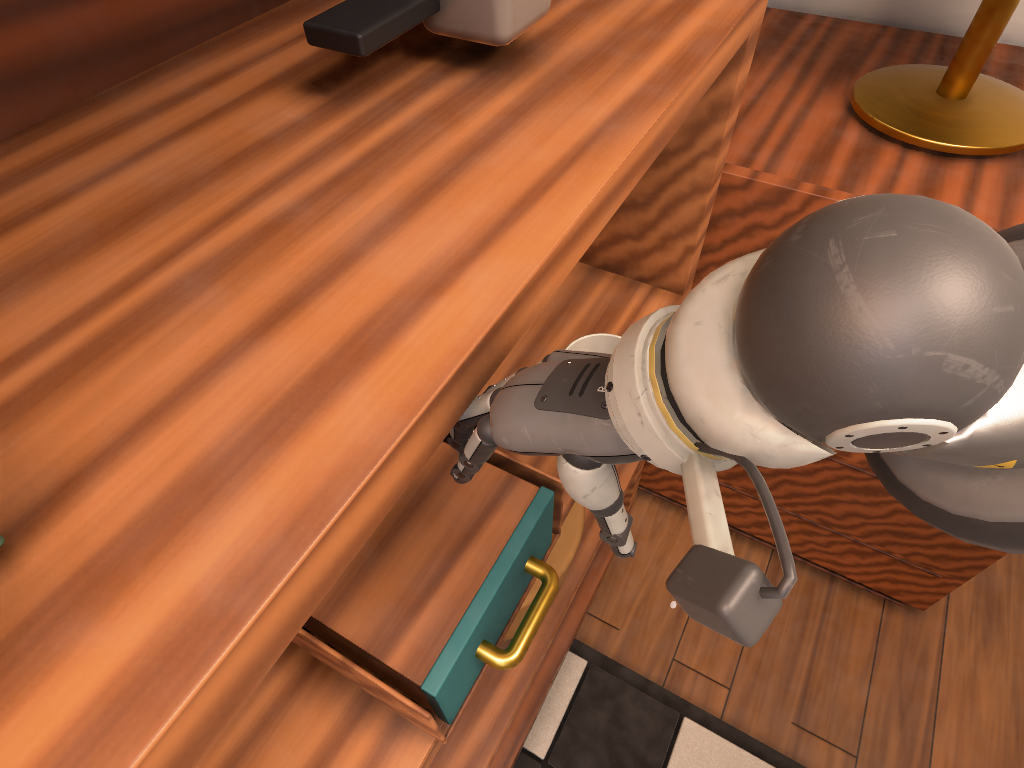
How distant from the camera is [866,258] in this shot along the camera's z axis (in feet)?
0.483

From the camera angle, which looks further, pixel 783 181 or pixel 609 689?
pixel 609 689

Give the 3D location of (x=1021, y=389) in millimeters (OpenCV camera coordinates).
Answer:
(146, 2, 172)

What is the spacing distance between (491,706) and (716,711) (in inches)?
25.06

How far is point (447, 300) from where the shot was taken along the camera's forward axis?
12.02 inches

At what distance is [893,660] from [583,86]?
1.456 metres

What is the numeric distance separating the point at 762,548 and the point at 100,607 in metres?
1.550

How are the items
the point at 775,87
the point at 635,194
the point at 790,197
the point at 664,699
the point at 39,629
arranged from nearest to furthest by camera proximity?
the point at 39,629, the point at 635,194, the point at 790,197, the point at 775,87, the point at 664,699

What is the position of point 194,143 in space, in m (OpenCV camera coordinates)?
(-0.218, -0.165, 0.413)

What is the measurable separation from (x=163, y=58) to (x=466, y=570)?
0.495 meters

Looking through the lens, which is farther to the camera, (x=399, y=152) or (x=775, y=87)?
(x=775, y=87)

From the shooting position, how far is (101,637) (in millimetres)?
203

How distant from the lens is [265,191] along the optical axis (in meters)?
0.373

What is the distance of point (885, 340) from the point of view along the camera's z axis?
144 mm

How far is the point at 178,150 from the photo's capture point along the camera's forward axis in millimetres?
408

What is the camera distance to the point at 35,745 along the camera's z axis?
0.183 meters

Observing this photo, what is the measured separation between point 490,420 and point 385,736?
382 mm

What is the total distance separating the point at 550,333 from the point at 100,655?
66.4cm

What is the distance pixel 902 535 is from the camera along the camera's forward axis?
4.030 feet

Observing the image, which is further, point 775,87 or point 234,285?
point 775,87

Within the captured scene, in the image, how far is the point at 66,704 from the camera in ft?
0.625

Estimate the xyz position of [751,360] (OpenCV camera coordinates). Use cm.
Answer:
(6.9, -0.7, 17.4)

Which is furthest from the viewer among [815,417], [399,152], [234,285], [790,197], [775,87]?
[775,87]
